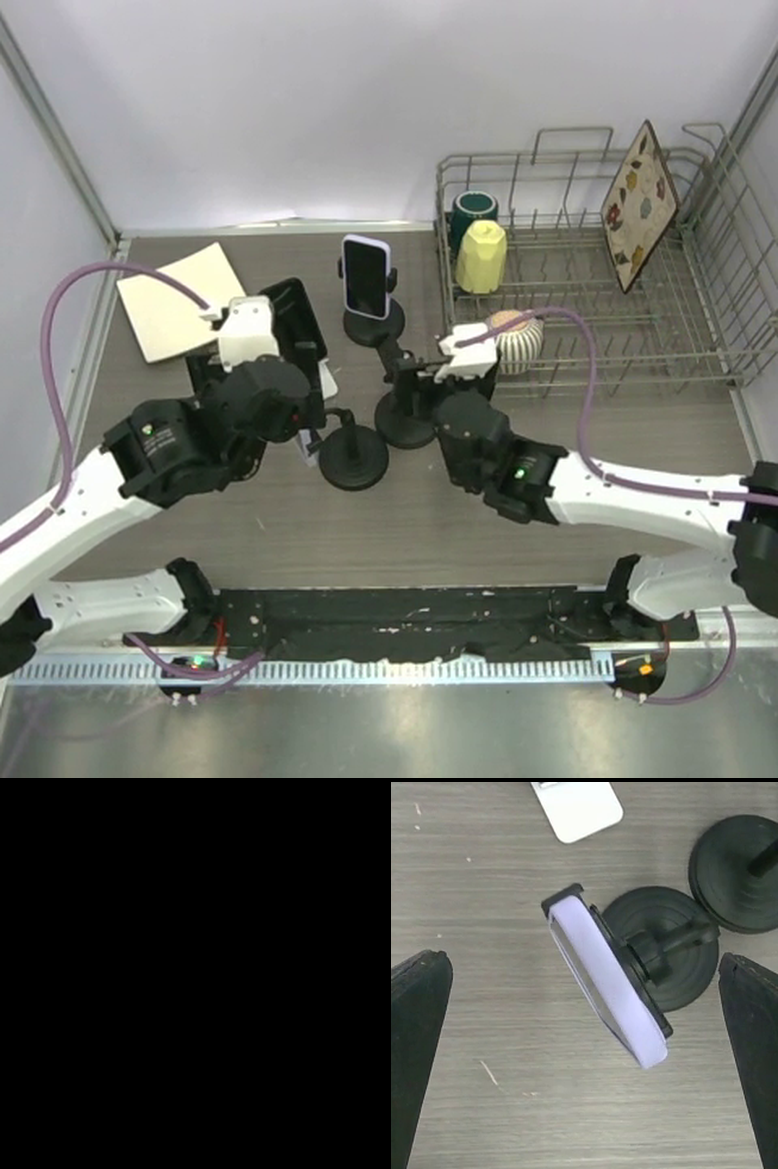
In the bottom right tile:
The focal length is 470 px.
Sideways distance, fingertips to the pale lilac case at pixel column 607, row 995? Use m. Right by 0.009 m.
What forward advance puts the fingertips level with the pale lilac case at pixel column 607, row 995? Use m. Approx. 0.006 m.
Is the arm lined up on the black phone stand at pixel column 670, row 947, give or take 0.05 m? No.
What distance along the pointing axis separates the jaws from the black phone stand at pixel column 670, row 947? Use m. Approx. 0.059 m.
